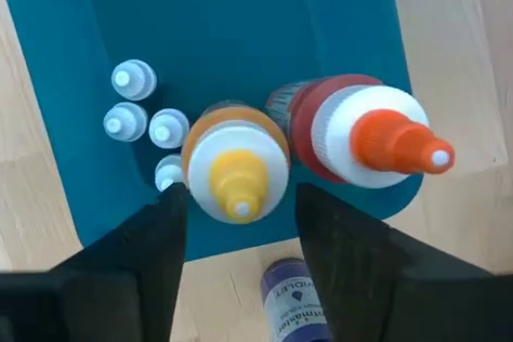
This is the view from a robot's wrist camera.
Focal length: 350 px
With image x growing to the right, if the target is the small yellow-capped food colouring bottle at pixel (235,173) and the gripper is at the orange-tipped red bottle at pixel (360,139), is the error (target x minus gripper x) negative or positive?
negative
If the photo were cut vertically halfway between the small yellow-capped food colouring bottle at pixel (235,173) and the orange-tipped red bottle at pixel (360,139), would the orange-tipped red bottle at pixel (360,139) be on the left or right piece?
right
